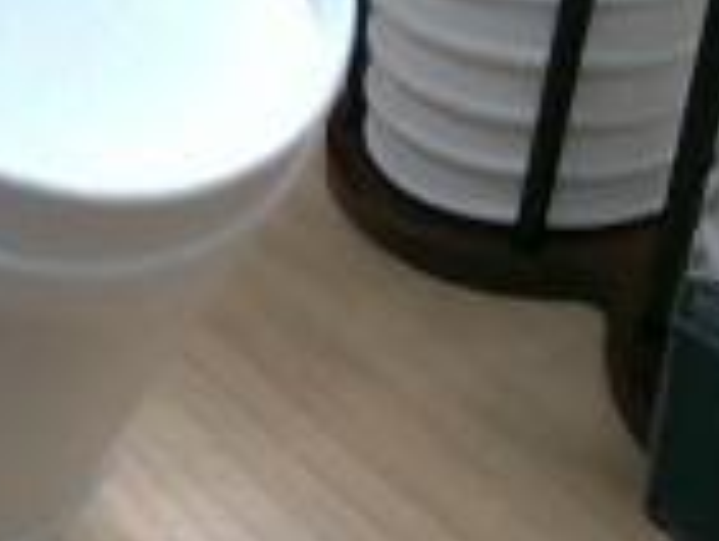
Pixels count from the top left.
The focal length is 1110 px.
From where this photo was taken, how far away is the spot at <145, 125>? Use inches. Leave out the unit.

4.7

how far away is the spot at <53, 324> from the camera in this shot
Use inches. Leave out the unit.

5.0

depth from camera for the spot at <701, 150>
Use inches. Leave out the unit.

8.8

